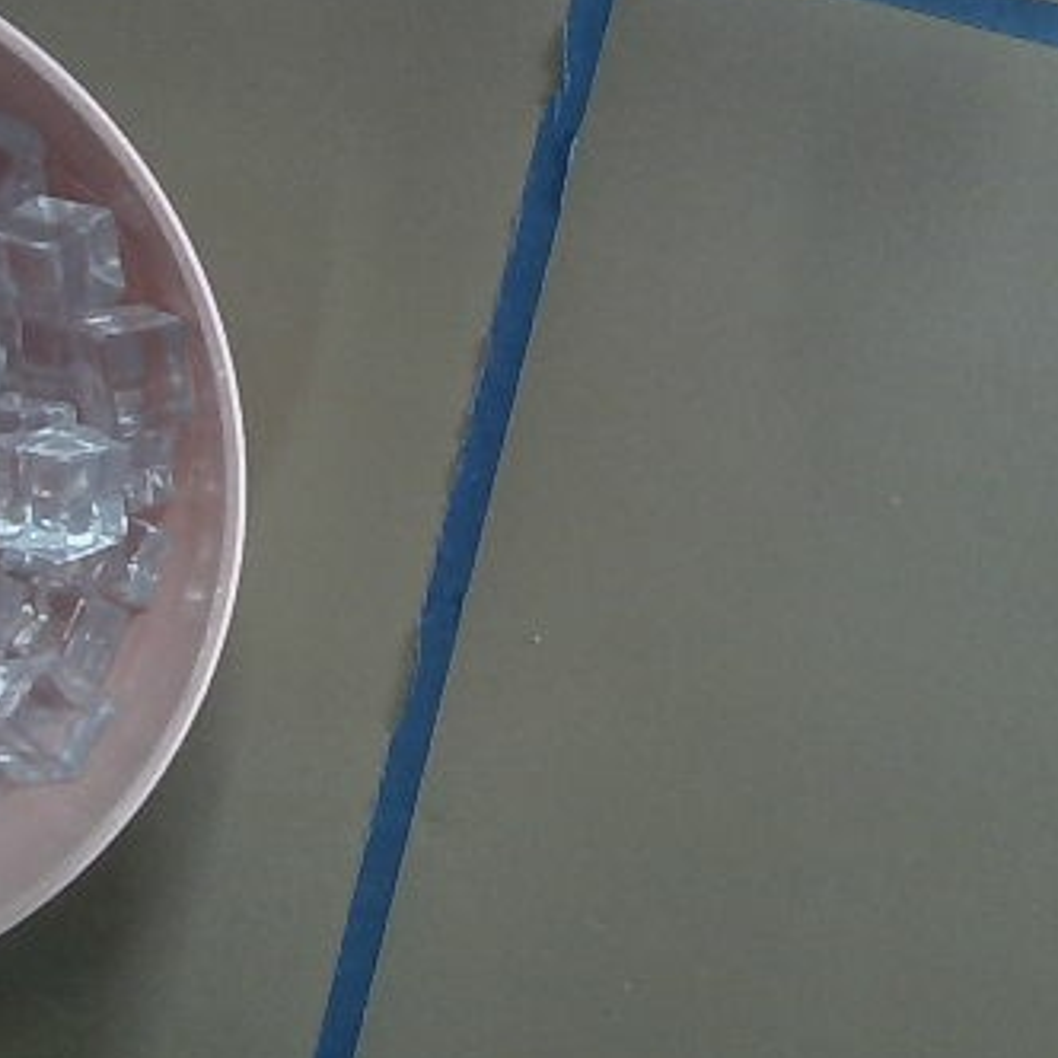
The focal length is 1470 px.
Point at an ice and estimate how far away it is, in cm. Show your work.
Location: (58, 479)
Opposite edges: (58, 428), (58, 559)
Size in the image = 559 - 428 = 131 px
True size: about 2.8 cm
Distance = focal length * true size / size in the image = 1470 * 2.8 / 131 = 31.4 cm
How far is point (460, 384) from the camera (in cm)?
36.3
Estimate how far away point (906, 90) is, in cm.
35.9
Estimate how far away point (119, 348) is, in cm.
31.5
